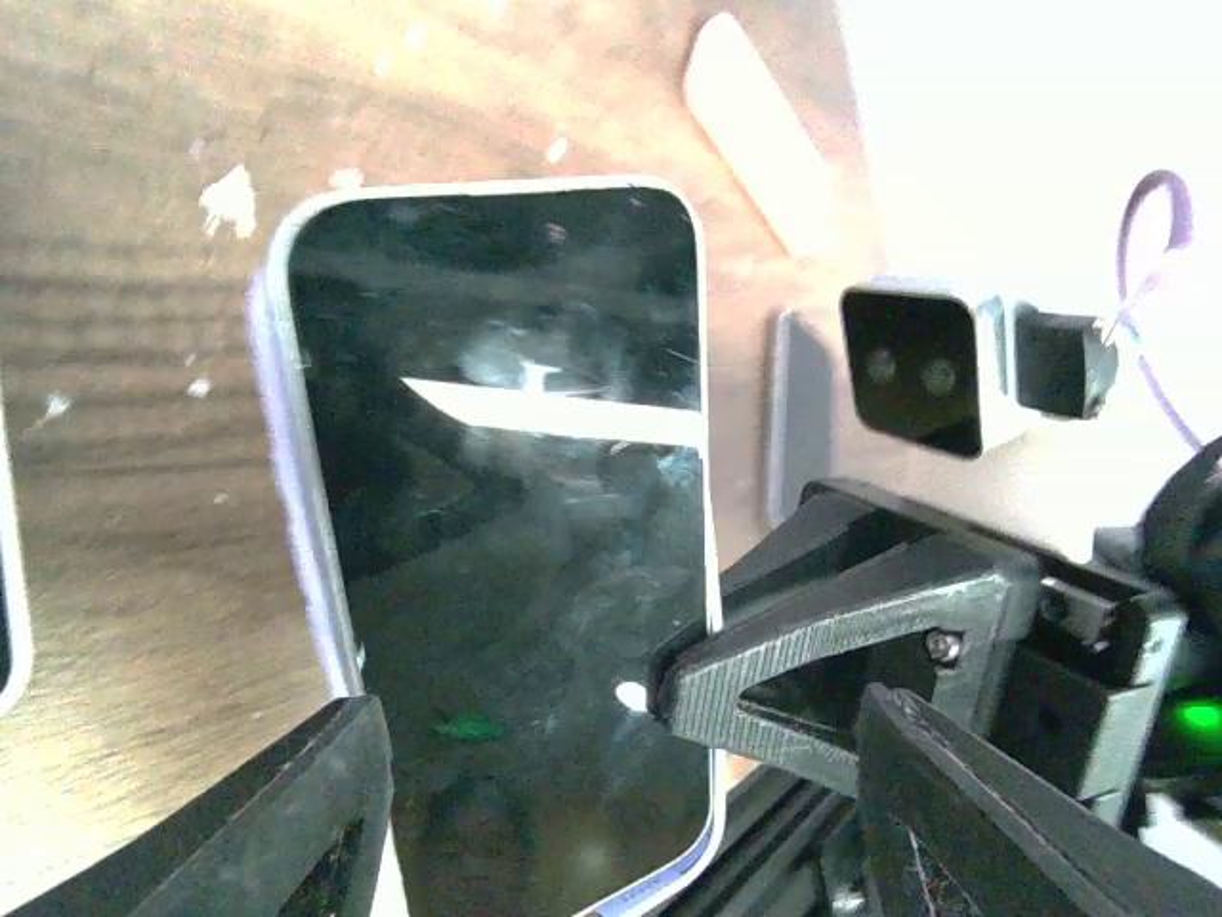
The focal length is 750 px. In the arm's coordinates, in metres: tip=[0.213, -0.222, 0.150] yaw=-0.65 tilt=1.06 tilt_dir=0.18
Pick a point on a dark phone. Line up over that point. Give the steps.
Dark phone: at (524, 558)
Where the gripper would land: (407, 724)
Gap right in the picture ≈ 0.013 m
Gap up in the picture ≈ 0.027 m
Picture right, in the arm's axes = (cos(yaw), sin(yaw)) = (cos(-0.65), sin(-0.65)) = (0.796, -0.605)
Picture up, in the arm's axes = (-sin(yaw), cos(yaw)) = (0.605, 0.796)
Move = gap right · picture right + gap up · picture up = 0.013 · (0.796, -0.605) + 0.027 · (0.605, 0.796) = (0.027, 0.014) m
New position = tip + move = (0.213, -0.222) + (0.027, 0.014) = (0.240, -0.208) m
Length of the move = √(0.027² + 0.014²) = 0.030 m
Lined up already (within 0.02 m)? 0.030 ≥ 0.02, so no
